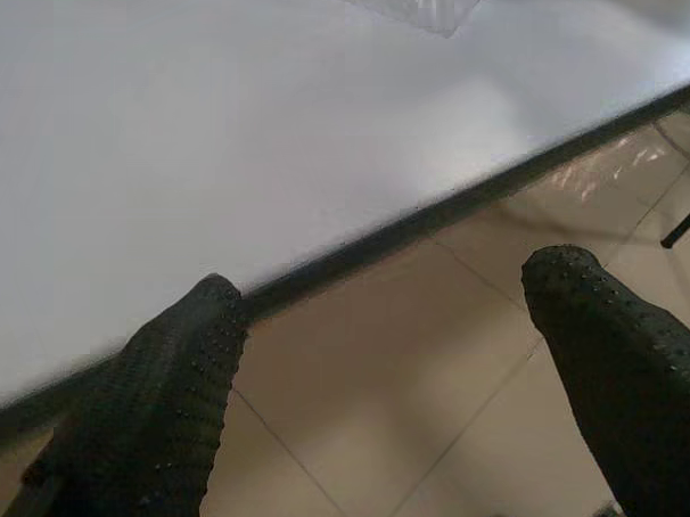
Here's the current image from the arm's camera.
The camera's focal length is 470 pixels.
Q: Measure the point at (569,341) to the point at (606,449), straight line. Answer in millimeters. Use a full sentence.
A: The point at (569,341) and the point at (606,449) are 18 millimeters apart.
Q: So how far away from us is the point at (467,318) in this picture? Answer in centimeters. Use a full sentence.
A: The distance between the lens and the point at (467,318) is 94.6 centimeters.
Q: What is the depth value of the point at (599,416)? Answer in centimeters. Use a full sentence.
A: The range from the camera to the point at (599,416) is 7.3 centimeters.
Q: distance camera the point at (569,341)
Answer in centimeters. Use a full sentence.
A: The point at (569,341) appears at a camera distance of 8.2 centimeters.
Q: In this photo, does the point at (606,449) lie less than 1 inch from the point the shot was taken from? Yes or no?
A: no
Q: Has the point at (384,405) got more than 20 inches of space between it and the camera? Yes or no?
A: yes
